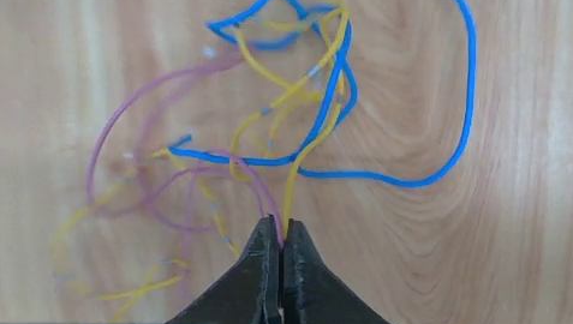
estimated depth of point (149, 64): 18.7 centimetres.
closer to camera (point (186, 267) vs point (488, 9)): Point (488, 9).
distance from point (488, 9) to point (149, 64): 11.5 centimetres.
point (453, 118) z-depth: 16.4 centimetres.
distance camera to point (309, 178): 18.1 centimetres.
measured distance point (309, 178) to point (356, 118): 2.7 centimetres.
